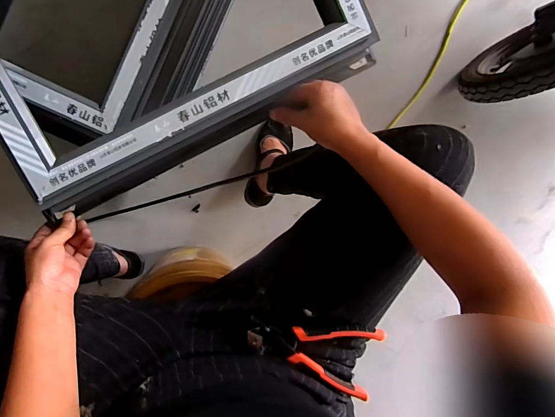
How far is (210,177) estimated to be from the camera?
2.904 feet

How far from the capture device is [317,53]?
46.5cm

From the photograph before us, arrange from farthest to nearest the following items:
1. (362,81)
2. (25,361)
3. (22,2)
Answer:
(362,81) > (22,2) > (25,361)

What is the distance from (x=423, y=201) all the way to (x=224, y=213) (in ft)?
1.98

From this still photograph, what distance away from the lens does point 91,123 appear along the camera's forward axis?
0.47 metres

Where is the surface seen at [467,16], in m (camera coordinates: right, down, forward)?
(0.530, -0.545, 1.062)

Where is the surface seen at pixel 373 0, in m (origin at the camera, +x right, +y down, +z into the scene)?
(0.257, -0.574, 0.998)

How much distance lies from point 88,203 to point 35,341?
19.1 cm

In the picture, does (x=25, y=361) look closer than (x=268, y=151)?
Yes

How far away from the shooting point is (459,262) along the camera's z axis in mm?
372

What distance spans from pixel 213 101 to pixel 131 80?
148 millimetres

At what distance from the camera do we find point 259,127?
2.879 ft

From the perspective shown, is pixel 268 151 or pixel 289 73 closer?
pixel 289 73

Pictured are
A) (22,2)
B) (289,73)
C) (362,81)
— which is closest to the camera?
(289,73)

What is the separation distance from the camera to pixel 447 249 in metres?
0.38

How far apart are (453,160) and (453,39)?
776 millimetres

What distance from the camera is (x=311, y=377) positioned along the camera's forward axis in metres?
0.44

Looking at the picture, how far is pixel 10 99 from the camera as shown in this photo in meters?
0.38

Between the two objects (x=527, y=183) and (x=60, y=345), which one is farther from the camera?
(x=527, y=183)

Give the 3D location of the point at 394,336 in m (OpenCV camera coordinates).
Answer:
(0.352, 0.398, 1.131)

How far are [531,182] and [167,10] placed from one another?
3.786 feet

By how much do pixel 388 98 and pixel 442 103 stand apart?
0.519 feet

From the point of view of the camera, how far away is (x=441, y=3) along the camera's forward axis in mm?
1017
